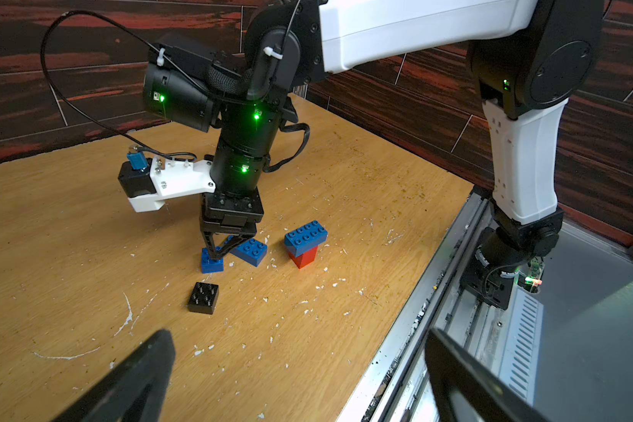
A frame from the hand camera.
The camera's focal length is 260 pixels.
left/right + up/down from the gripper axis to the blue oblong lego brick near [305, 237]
Right by 2.1 centimetres, down by 14.3 centimetres
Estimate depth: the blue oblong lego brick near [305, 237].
Approximately 39.0 centimetres
